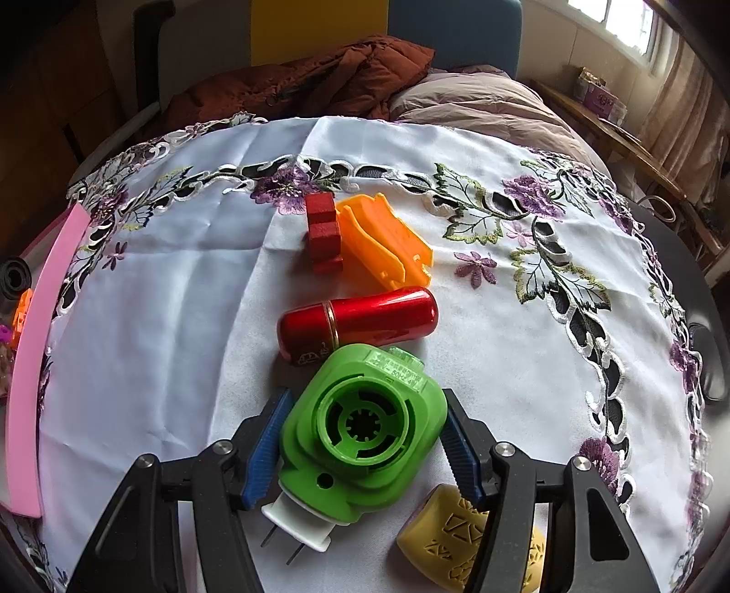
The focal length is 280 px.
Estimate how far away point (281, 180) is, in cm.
18.9
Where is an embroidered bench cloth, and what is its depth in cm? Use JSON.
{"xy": [183, 292], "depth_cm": 14.1}
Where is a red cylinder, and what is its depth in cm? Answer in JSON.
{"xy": [361, 319], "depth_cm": 11.5}
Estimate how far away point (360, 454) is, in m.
0.08
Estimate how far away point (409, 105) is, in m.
0.36
